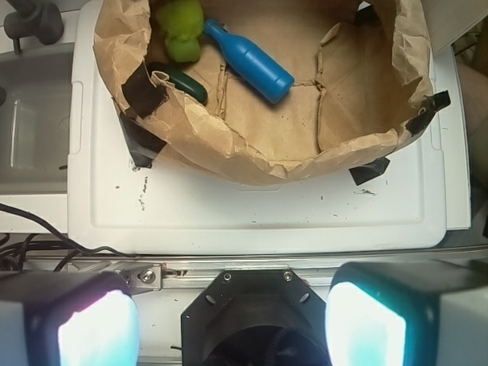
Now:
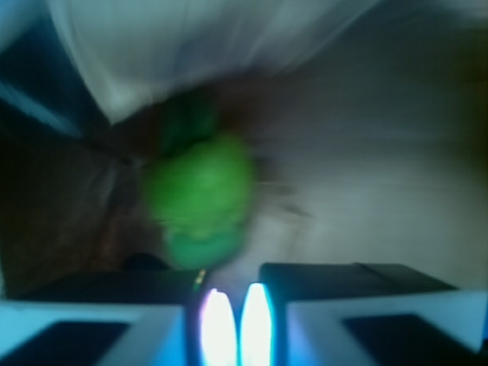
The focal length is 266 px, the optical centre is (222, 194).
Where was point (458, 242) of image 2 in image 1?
[297, 48]
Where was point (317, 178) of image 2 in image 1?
[238, 25]
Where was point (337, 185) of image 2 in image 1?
[246, 27]
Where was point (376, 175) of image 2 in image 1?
[262, 23]
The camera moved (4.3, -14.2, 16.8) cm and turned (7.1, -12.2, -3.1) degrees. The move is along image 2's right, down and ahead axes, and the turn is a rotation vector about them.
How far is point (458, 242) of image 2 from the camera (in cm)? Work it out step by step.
In image 1: (297, 48)
Lens distortion: too large to triangulate
Depth by eye ≈ 11.2 cm
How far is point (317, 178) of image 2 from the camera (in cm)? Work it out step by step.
In image 1: (238, 25)
Lens distortion: too large to triangulate
Depth by eye ≈ 13.1 cm
